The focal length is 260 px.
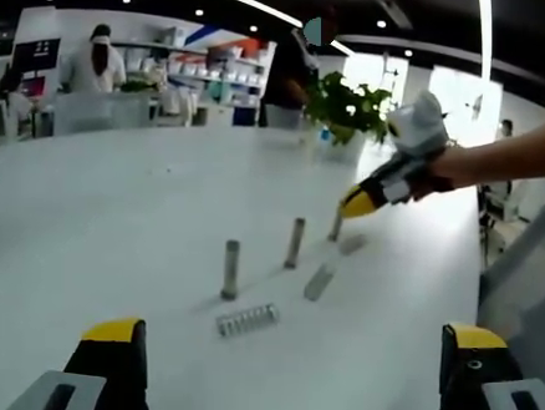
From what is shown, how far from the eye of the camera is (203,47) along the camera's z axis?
14.158ft

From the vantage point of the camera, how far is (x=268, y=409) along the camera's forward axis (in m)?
0.135

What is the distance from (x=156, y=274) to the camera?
0.242 metres

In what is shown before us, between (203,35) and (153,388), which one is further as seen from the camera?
(203,35)

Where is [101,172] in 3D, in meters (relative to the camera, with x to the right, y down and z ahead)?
(-0.363, -0.066, 0.469)

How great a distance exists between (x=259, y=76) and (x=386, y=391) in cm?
568.4

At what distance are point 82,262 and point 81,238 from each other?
50 millimetres

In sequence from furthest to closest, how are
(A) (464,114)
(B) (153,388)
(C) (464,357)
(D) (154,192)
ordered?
(A) (464,114) → (D) (154,192) → (B) (153,388) → (C) (464,357)

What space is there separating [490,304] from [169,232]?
1.524 feet

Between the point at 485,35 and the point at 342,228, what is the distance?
12.501 feet

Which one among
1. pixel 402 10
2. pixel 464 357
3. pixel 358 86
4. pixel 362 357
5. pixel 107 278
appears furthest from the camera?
pixel 402 10

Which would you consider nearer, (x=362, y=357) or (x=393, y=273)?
(x=362, y=357)

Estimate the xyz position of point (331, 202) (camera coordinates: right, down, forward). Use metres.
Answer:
(0.116, -0.005, 0.510)

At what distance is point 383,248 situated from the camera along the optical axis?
0.362 meters

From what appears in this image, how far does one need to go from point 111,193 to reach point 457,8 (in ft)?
14.229

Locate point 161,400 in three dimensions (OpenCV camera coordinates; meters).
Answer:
(-0.076, 0.126, 0.125)

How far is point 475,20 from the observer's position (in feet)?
7.366

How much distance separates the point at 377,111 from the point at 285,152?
14.11 inches

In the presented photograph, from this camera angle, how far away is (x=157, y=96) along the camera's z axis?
2.401 meters

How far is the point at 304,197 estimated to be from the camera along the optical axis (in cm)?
51.7

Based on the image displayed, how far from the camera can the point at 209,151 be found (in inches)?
29.80

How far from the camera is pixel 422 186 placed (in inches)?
11.96

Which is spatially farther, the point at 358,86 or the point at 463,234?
the point at 358,86
